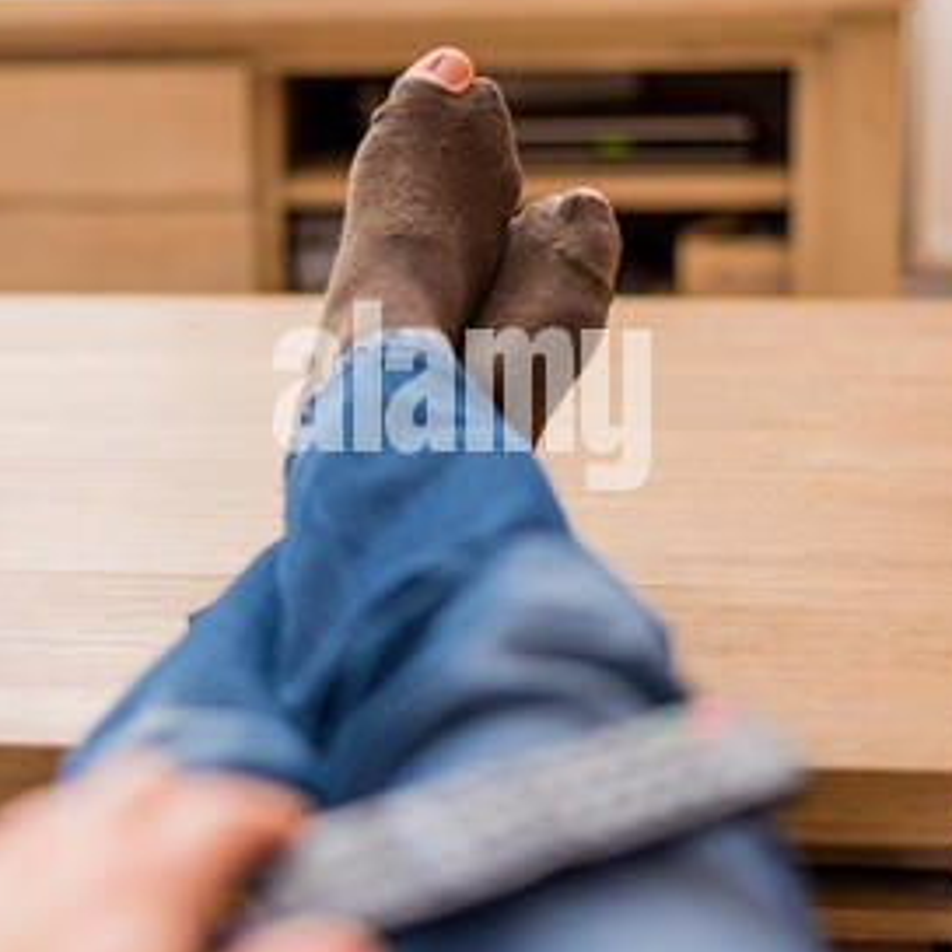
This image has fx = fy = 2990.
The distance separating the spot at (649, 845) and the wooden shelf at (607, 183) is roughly 234cm.
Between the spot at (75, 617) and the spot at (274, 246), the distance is 196cm.
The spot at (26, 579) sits 201cm from the camera.
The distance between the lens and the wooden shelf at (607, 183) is 383cm.
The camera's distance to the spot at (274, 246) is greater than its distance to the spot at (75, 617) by 193cm.
